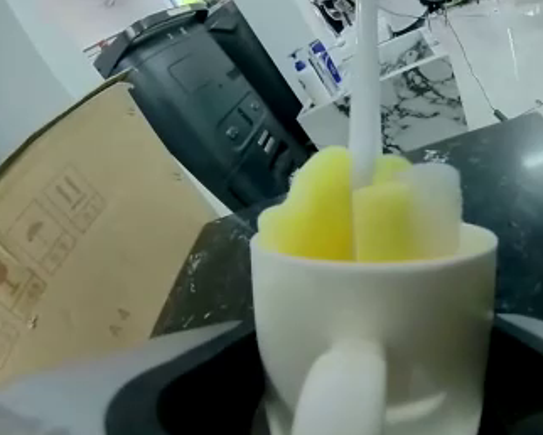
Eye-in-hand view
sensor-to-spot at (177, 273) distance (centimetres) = 41.0
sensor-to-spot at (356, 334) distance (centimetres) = 6.1
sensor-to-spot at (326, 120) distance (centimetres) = 68.6
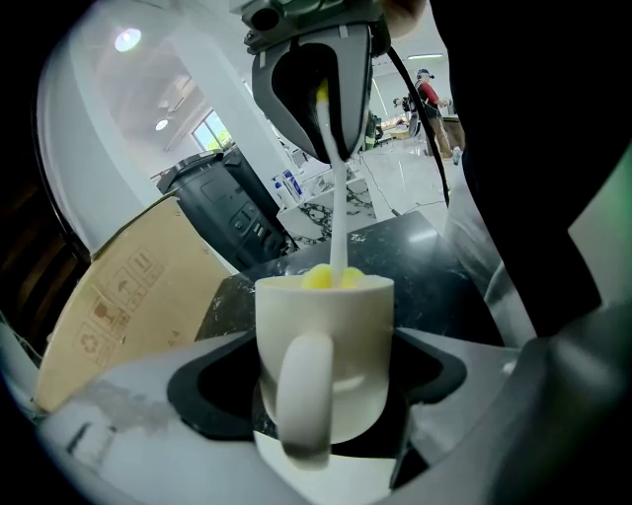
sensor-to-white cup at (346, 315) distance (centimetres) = 5.1
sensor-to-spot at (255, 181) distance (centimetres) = 111.3
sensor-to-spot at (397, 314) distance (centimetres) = 13.2
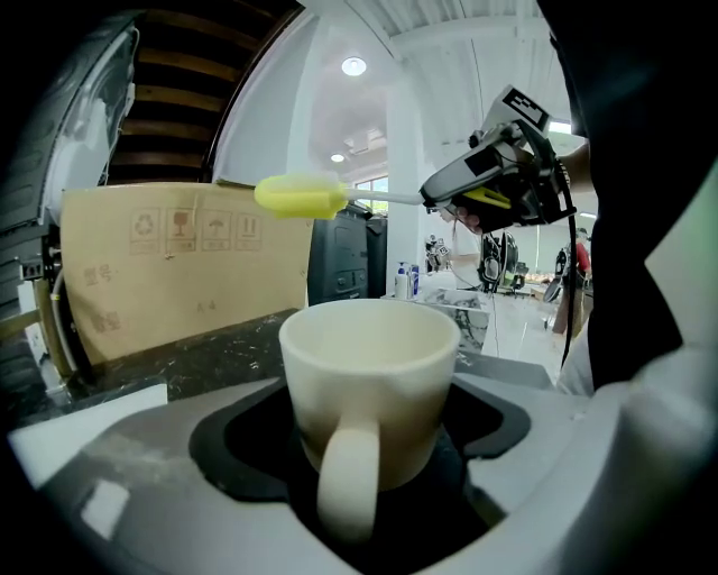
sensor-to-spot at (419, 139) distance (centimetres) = 98.1
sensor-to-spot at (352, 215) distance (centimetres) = 100.3
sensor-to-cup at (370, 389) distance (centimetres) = 5.1
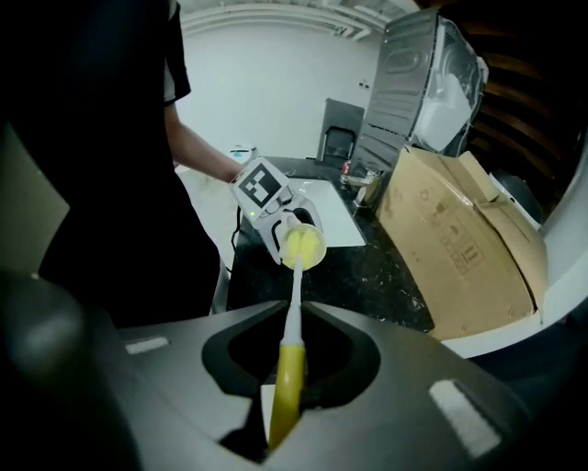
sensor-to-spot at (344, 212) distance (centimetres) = 50.5
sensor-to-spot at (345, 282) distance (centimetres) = 30.6
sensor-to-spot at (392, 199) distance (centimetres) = 41.6
